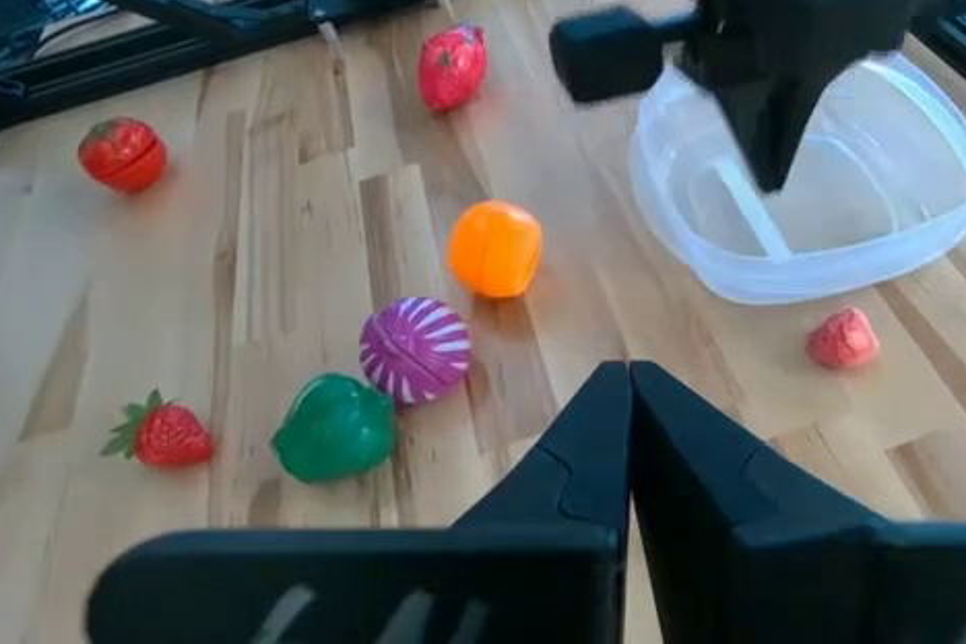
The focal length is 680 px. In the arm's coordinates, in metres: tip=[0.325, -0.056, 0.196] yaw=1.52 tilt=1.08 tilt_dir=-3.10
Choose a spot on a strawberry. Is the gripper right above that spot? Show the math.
Strawberry: at (168, 432)
Spot straight below the gripper: below the picture
Error right in the picture ≈ -0.250 m
Error up in the picture ≈ 0.103 m
Picture right, in the arm's axes = (cos(yaw), sin(yaw)) = (cos(1.52), sin(1.52)) = (0.051, 0.999)
Picture up, in the arm's axes = (-sin(yaw), cos(yaw)) = (-0.999, 0.051)
Move = error right * picture right + error up * picture up = -0.250 * (0.051, 0.999) + 0.103 * (-0.999, 0.051) = (-0.116, -0.244) m
Target = tip + move = (0.325, -0.056) + (-0.116, -0.244) = (0.209, -0.300) m
Length of the move = sqrt((-0.116)^2 + (-0.244)^2) = 0.270 m
Lined up (within 0.02 m)? 0.270 >= 0.02, so no
